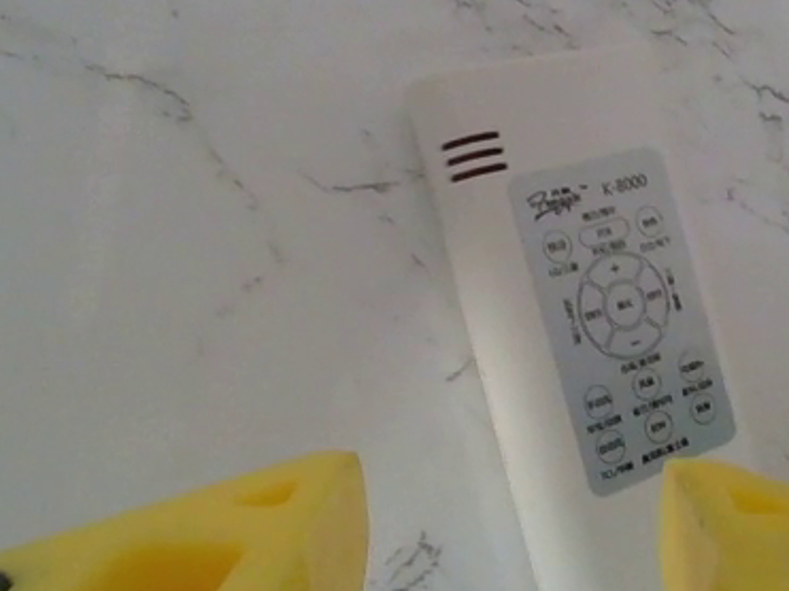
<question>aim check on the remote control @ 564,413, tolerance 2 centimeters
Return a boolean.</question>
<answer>False</answer>
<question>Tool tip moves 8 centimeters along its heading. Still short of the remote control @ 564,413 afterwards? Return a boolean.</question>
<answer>False</answer>
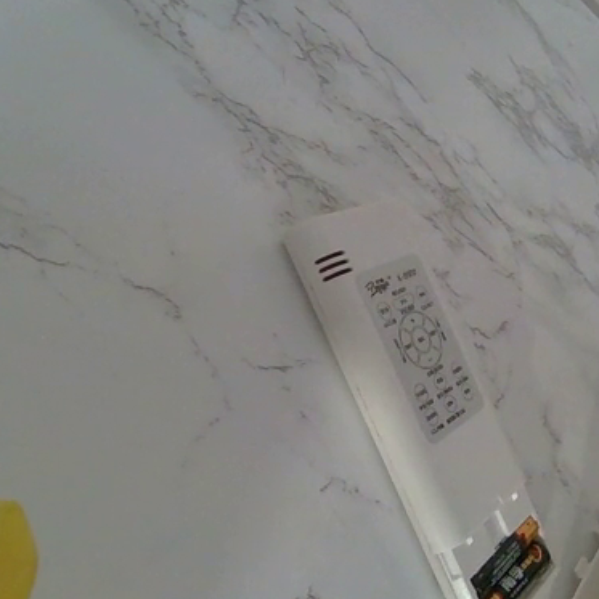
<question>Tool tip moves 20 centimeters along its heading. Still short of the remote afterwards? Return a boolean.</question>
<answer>False</answer>
